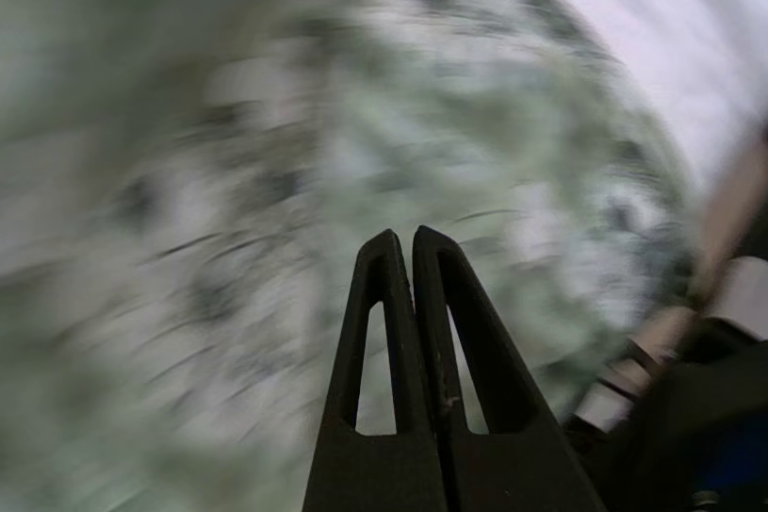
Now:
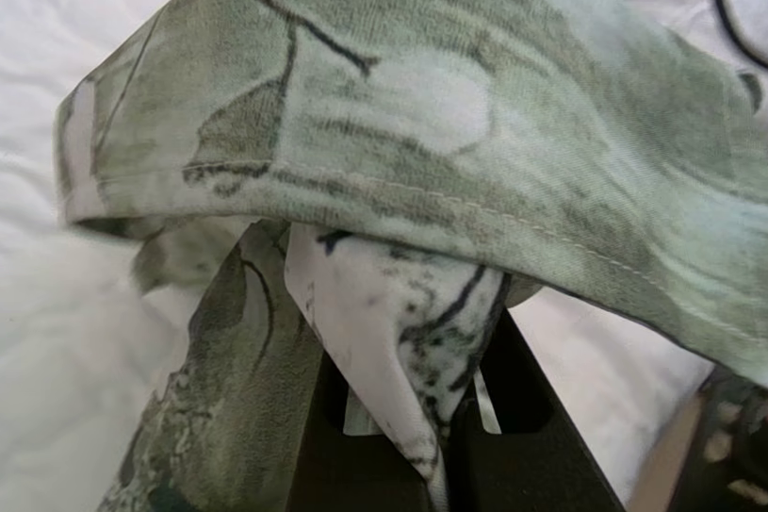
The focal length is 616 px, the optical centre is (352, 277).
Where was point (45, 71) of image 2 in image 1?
out of view
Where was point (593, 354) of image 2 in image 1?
[713, 19]
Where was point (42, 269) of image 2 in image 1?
out of view
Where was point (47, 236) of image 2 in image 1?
out of view
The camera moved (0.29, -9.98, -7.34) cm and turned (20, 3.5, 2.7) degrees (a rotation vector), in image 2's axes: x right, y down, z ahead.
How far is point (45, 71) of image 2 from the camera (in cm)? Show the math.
In image 1: out of view, so can't triangulate
Depth ≈ 51.6 cm
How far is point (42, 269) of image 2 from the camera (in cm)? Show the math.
In image 1: out of view, so can't triangulate
Depth ≈ 41.8 cm
